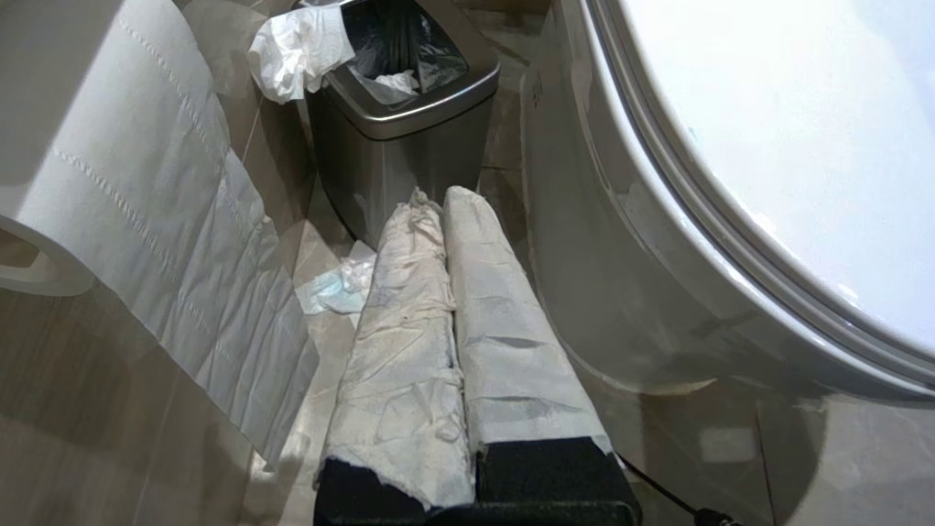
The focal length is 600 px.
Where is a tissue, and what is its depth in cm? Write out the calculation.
Location: (302, 48)
Edges: (251, 69), (348, 38)
Apparent span = √((348 − 251)² + (69 − 38)²) = 102 px
Real span ≈ 10.4 cm
Distance from the camera = focal length × real span ÷ apparent span = 600 × 10.4 ÷ 102 = 61.2 cm
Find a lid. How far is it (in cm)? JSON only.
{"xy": [787, 11], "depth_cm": 40.4}
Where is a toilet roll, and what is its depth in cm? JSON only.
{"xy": [66, 144], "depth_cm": 17.8}
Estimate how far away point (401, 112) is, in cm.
58.0
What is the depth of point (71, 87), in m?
0.182
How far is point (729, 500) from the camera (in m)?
0.660
